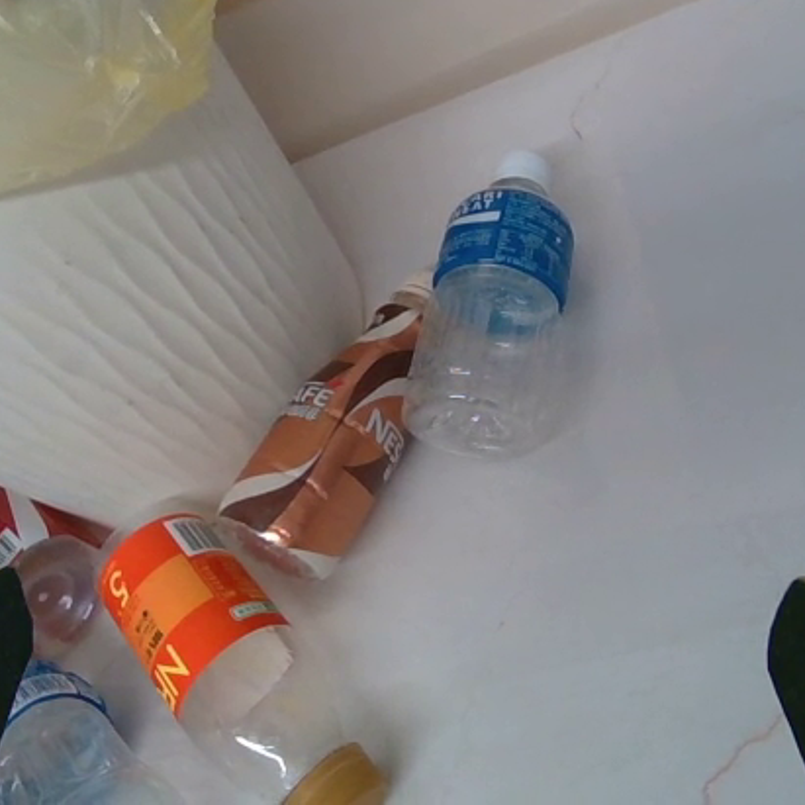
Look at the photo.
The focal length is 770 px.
> The brown Nescafe bottle @ 302,496, length end to end? Answer in cm. Reply in plain English.
13.4 centimeters end to end.
> how wide would u say the brown Nescafe bottle @ 302,496 is
Answer in cm. Reply in plain English.
5.7 centimeters wide.
> distance camera the orange-label bottle @ 181,594
Answer in cm. Reply in plain English.
That's 32.1 centimeters.
